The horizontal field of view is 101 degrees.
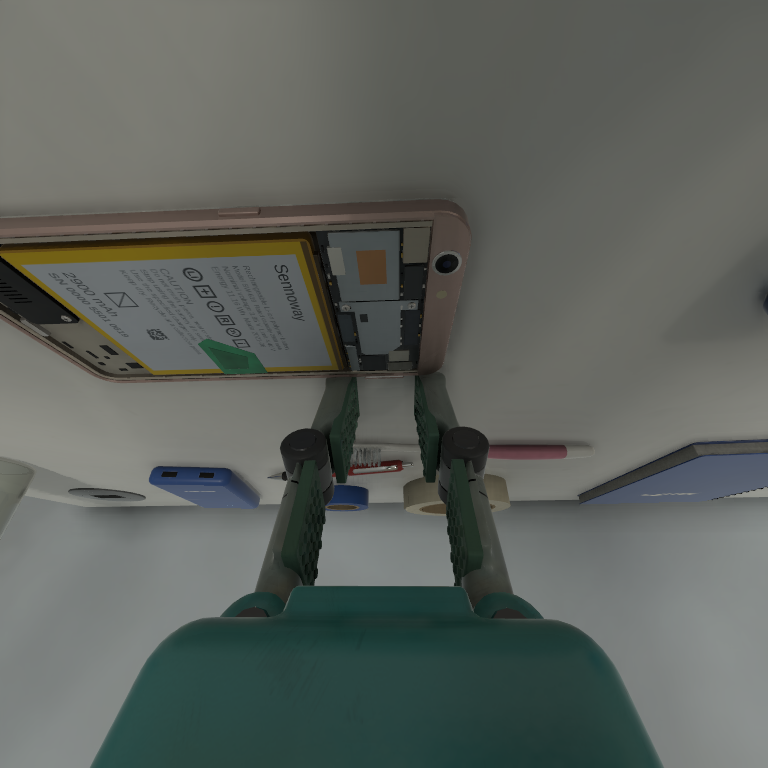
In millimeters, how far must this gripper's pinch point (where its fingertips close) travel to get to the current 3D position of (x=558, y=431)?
144

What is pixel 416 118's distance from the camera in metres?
0.06

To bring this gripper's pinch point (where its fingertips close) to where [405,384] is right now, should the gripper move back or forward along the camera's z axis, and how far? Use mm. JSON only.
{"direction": "forward", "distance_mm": 21}

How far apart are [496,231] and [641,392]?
0.14 m

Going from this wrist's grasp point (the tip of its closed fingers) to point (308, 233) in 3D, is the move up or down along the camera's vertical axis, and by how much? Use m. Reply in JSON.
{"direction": "up", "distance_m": 0.051}

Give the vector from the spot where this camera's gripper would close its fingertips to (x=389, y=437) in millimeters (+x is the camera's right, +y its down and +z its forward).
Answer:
(3, 26, 86)

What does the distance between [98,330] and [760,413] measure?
34.0 centimetres

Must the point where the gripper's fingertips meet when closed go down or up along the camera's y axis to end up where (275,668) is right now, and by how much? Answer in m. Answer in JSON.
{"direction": "down", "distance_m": 0.027}

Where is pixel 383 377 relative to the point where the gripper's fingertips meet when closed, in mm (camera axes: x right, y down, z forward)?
(-1, -15, 5)

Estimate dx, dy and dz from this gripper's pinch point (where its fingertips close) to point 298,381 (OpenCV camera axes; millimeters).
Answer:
(-43, -13, 18)

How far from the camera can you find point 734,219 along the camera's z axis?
8.3cm

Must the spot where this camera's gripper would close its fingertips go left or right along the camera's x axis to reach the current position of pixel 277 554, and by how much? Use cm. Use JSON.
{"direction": "left", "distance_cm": 2.5}

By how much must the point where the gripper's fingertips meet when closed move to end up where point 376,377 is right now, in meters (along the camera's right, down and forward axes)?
(-0.004, -0.015, 0.005)

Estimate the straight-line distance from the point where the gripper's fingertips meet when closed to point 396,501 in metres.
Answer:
0.35

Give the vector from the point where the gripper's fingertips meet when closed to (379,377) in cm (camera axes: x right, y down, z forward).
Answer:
(-0.3, -1.5, 0.5)

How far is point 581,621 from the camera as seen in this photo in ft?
1.25

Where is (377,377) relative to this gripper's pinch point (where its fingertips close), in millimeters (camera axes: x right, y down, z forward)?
(-4, -15, 5)

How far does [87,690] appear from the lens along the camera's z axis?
0.37 metres

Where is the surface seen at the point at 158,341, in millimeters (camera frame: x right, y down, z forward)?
(-82, -16, 115)
